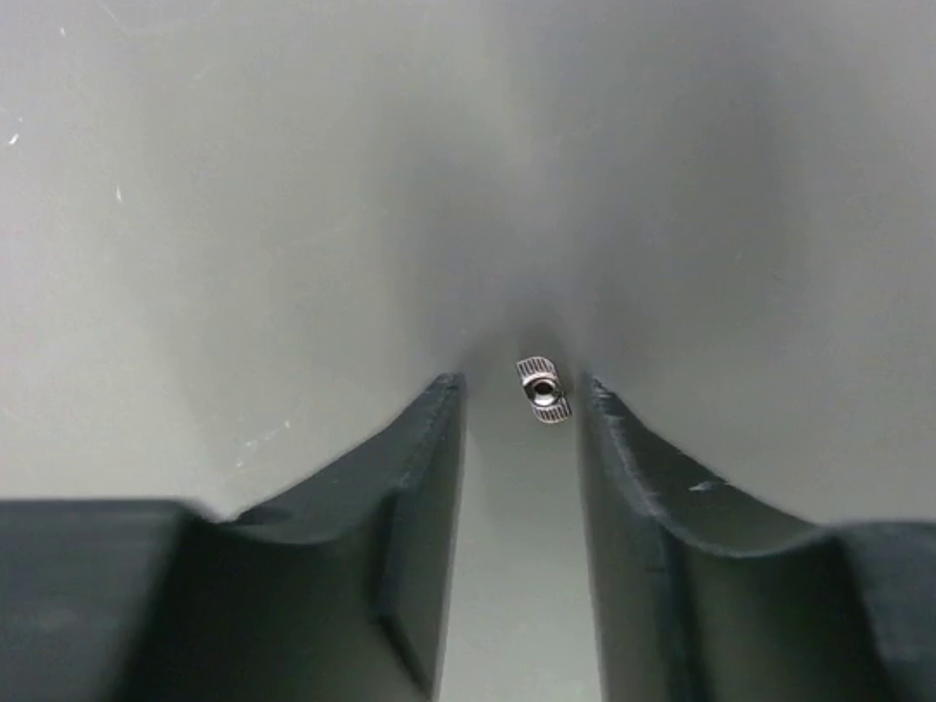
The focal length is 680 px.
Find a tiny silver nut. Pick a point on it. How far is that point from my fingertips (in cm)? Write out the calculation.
Where the fingertips would meet: pixel (518, 389), depth: about 14.9 cm
Tiny silver nut: pixel (542, 383), depth: about 15.0 cm
Ahead = object depth - fingertip depth = 15.0 - 14.9 = 0.1 cm
Right of the fingertips: about 0.5 cm
Down from the fingertips: about -0.1 cm
Distance = sqrt(ahead^2 + right^2 + down^2) = sqrt(0.1^2 + 0.5^2 + (-0.1)^2) = 0.5 cm
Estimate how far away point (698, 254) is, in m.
0.144
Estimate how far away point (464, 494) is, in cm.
15.6
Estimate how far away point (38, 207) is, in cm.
15.1
